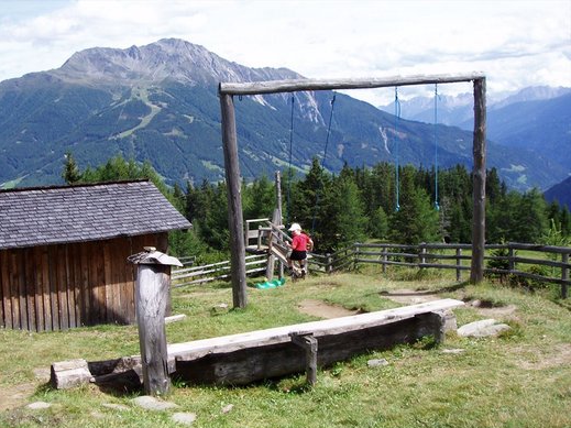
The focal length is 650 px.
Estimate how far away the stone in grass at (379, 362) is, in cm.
1016.4
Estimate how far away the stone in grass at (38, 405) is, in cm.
792.6
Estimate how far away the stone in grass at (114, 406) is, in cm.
815.6
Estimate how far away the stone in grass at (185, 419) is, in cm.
807.8
